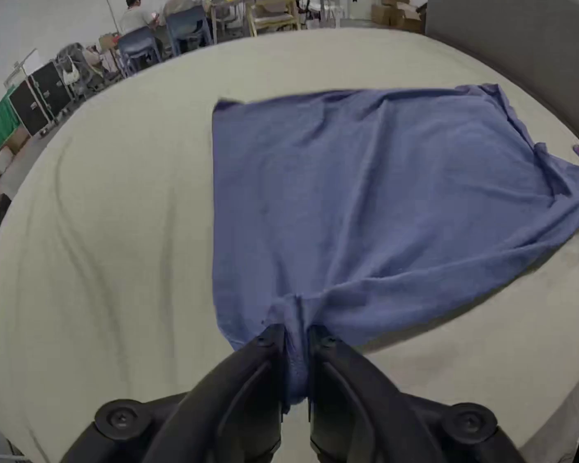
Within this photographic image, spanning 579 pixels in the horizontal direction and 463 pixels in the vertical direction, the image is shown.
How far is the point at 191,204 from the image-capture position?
0.269 metres

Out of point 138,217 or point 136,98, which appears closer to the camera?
point 138,217

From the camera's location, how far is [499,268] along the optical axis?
0.143 m

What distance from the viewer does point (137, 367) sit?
167mm

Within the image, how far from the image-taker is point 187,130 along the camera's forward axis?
14.71 inches

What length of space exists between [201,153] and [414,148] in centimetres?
30.7

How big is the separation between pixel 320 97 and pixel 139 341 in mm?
422

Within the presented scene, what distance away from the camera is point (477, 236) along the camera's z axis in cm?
19.7

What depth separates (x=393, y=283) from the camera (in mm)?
148

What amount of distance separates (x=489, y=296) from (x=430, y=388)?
94 mm

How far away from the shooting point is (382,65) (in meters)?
0.495

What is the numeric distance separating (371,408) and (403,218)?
196mm

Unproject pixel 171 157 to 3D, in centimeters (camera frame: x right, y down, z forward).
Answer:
(-18.8, -11.8, 33.2)

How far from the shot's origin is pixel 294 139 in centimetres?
30.7

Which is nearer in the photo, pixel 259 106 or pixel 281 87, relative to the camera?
pixel 259 106

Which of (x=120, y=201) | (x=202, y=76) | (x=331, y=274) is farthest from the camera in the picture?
(x=202, y=76)

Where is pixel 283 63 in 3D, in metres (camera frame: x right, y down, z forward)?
(-0.021, -0.465, 0.537)

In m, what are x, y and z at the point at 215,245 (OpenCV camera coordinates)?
(-0.075, 0.014, 0.230)

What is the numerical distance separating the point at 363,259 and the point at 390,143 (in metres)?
0.179

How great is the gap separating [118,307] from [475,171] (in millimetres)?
468

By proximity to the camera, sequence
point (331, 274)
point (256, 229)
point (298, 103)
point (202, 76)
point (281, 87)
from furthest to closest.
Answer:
point (202, 76), point (281, 87), point (298, 103), point (256, 229), point (331, 274)

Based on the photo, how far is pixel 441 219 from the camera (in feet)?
0.699
